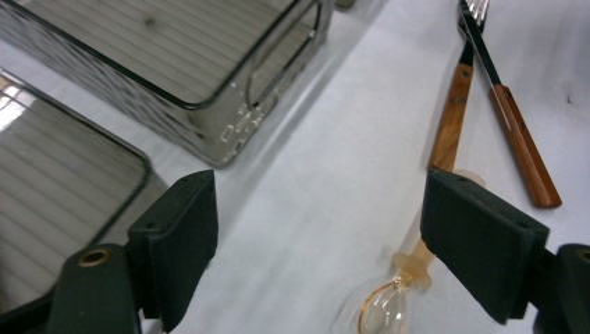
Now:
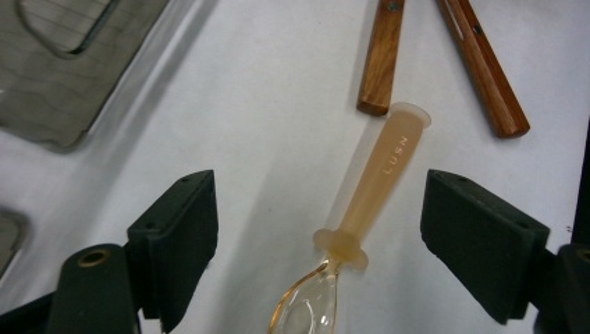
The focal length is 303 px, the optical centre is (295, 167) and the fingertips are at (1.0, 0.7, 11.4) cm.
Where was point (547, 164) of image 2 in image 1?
[576, 234]
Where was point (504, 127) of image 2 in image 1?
[541, 199]
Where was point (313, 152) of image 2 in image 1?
[393, 196]
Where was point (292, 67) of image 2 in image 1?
[381, 133]
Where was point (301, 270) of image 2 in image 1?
[380, 281]
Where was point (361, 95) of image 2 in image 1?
[432, 160]
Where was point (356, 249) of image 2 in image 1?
[424, 272]
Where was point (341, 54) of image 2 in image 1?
[417, 129]
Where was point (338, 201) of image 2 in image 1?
[410, 234]
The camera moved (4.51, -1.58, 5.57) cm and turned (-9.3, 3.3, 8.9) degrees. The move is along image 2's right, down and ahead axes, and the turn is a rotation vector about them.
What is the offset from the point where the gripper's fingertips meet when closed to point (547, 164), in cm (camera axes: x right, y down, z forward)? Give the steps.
Same point in image 1: (576, 234)
Lens distortion: small
With the camera's turn undone = (576, 234) rotated by (9.3, -3.3, -8.9) degrees = (545, 142)
Disparity in y = 142 - 164 = -22 px
Pixels from centre = 142 - 167 = -25 px
Depth = (focal length * move down - pixels from centre * move ahead) / disparity = (303 * (-1.58) - (-25) * 5.57) / (-22) = (-478.74 - (-139.25)) / (-22) = -339.49 / (-22) = 15.4 cm
Right of the camera ~ 13.0 cm
Down from the camera ~ -0.1 cm
Offset = (right, down, depth) - fingertips = (13.0, -0.1, 15.4) - (1.0, 0.7, 11.4) = (12.0, -0.8, 4.0) cm
If I closed now, would that point be between the fingertips? no
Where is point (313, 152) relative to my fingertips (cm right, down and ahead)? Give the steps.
Same point in image 1: (393, 196)
Lens distortion: small
With the camera's turn undone = (393, 196) rotated by (9.3, -3.3, -8.9) degrees = (374, 133)
Disparity in x = 374 - 313 = 61 px
Pixels from centre = 374 - 295 = 79 px
Depth = (focal length * move right - pixels from centre * move ahead) / disparity = (303 * 4.51 - 79 * 5.57) / 61 = (1366.53 - 440.03) / 61 = 926.5 / 61 = 15.2 cm
Right of the camera = (x - centre x) * depth / focal length = (313 - 295) * 15.2 / 303 = 0.9 cm
Down from the camera = (y - centre y) * depth / focal length = (152 - 167) * 15.2 / 303 = -0.8 cm
Offset = (right, down, depth) - fingertips = (0.9, -0.8, 15.2) - (1.0, 0.7, 11.4) = (-0.1, -1.5, 3.8) cm
If I closed now, would that point be between the fingertips? no
